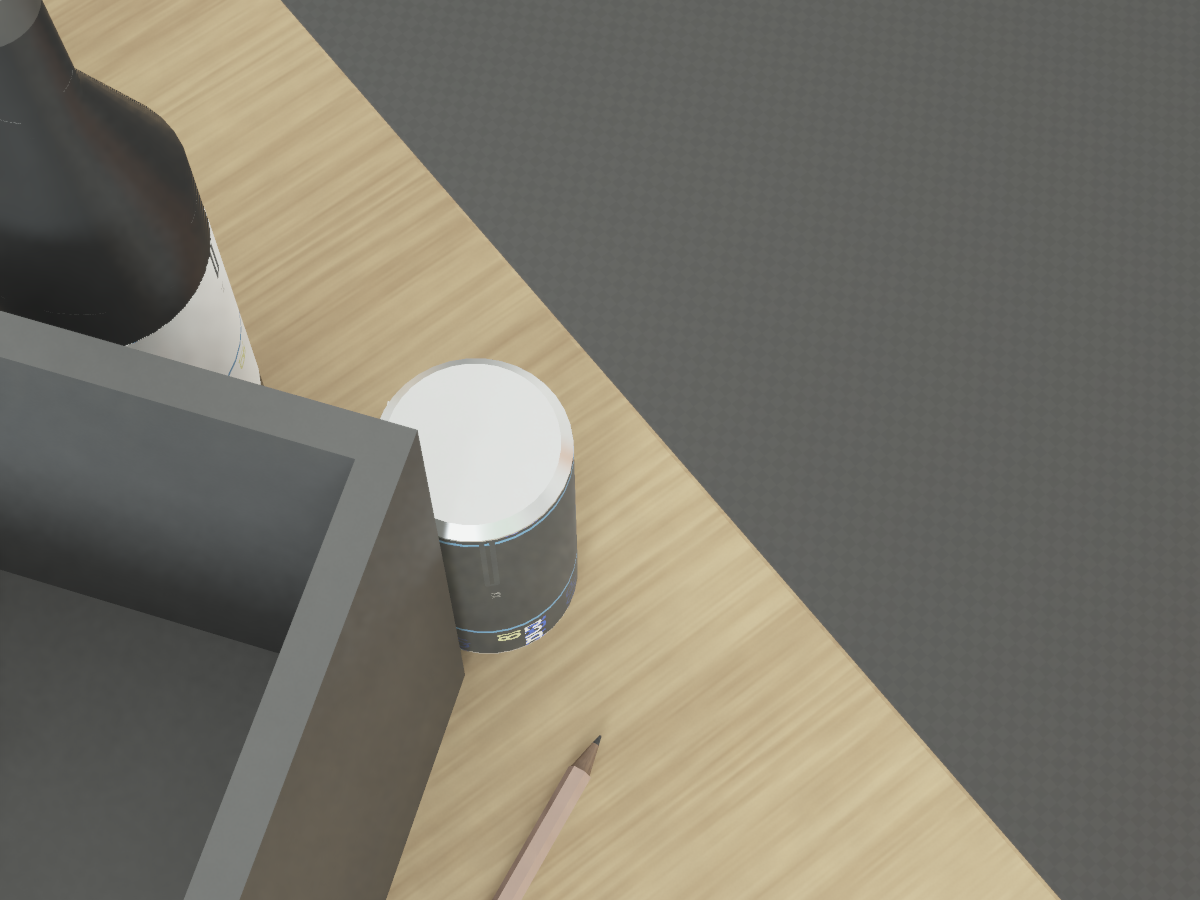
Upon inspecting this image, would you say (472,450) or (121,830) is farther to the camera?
(121,830)

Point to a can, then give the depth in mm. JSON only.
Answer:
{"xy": [497, 496], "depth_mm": 693}

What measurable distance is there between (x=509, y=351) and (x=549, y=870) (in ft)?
0.683

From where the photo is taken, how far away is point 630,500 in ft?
2.705

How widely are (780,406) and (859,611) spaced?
0.649ft

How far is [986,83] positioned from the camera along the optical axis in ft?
6.544

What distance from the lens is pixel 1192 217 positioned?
1.936 meters

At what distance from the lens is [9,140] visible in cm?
61.0

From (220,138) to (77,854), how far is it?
0.994 ft

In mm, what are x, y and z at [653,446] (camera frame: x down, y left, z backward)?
(-1, -21, -834)

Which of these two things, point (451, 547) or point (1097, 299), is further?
point (1097, 299)

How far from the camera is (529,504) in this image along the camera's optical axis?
692 millimetres

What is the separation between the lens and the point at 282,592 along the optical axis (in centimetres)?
72.5

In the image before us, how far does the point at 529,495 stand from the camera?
27.29 inches

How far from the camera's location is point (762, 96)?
1.989 meters

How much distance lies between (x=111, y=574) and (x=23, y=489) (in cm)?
6.9

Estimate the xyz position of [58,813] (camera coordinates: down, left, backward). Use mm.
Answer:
(131, 195, -772)

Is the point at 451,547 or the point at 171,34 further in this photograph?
the point at 171,34
